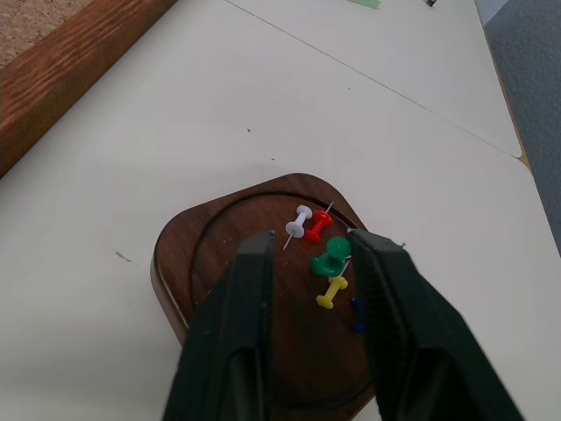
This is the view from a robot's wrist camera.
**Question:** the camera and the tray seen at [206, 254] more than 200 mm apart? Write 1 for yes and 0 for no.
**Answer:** 0

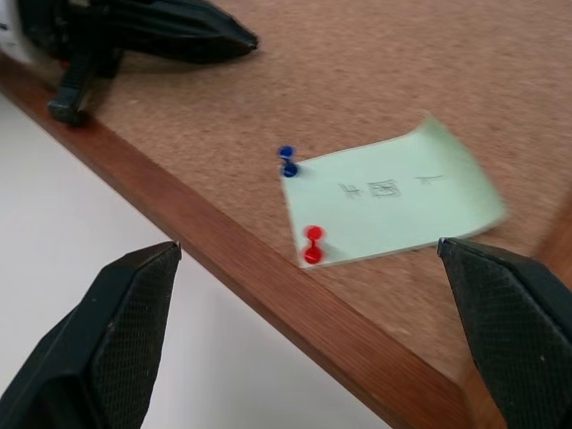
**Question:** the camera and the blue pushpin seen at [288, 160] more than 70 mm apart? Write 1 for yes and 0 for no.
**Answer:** 1

